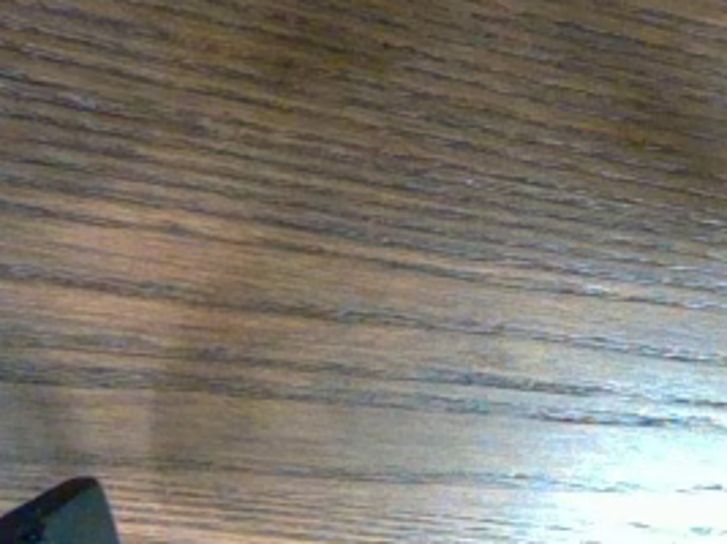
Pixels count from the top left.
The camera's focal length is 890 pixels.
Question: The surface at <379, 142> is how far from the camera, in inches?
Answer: 4 inches

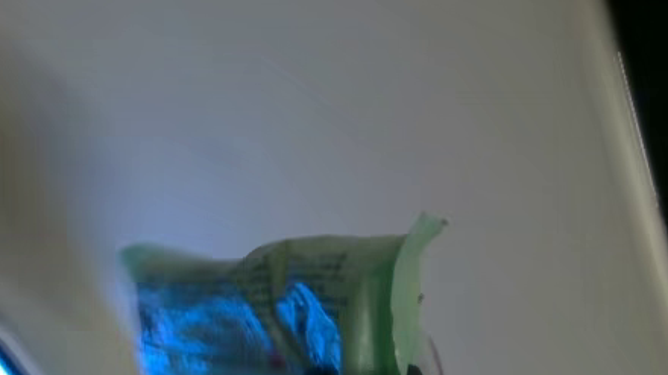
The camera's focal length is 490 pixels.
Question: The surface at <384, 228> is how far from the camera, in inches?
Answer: 9 inches

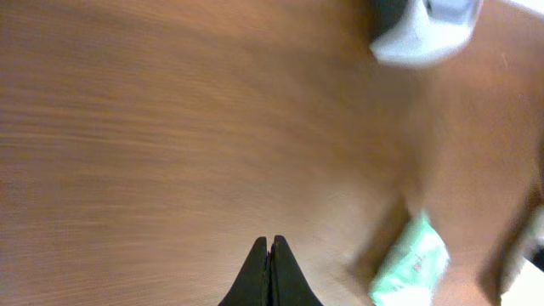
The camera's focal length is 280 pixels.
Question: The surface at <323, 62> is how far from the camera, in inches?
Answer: 12 inches

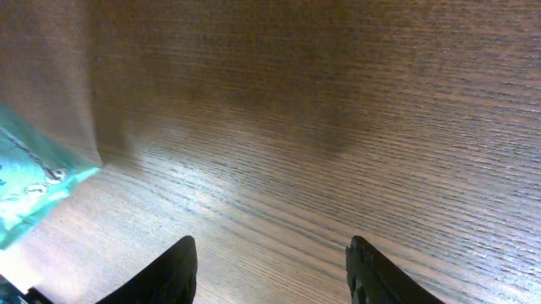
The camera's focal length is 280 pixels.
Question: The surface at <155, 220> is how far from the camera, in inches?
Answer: 9 inches

